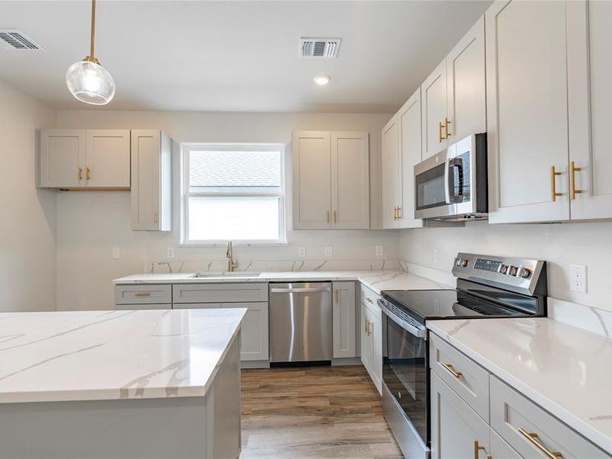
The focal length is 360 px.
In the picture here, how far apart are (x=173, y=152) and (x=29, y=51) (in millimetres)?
1464

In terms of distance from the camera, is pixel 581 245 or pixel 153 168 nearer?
pixel 581 245

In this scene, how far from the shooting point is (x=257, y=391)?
293cm

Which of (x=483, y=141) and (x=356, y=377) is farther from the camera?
(x=356, y=377)

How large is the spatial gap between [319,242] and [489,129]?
98.2 inches

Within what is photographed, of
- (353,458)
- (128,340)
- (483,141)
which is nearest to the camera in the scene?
(128,340)

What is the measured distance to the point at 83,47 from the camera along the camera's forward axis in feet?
8.33

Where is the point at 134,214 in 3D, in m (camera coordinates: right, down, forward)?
(-1.70, -0.15, 3.53)

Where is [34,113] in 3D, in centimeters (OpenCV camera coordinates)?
(-265, -113, 348)

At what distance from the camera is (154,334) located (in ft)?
4.69

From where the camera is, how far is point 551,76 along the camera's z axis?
1.23 metres

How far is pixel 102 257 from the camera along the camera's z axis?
12.5 ft

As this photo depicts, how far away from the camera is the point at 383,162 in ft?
11.6

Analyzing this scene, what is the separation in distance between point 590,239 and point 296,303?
7.72ft

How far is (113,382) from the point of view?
3.19ft

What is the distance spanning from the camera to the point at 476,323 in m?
1.60

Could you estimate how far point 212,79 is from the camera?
9.95 ft

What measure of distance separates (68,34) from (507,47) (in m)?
2.63

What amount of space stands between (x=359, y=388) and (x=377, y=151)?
89.4 inches

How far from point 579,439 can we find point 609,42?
3.46 ft

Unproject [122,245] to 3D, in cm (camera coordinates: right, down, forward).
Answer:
(-197, 17, 383)

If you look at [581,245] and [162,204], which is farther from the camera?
[162,204]

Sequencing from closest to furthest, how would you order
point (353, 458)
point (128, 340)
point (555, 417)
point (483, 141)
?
point (555, 417), point (128, 340), point (483, 141), point (353, 458)
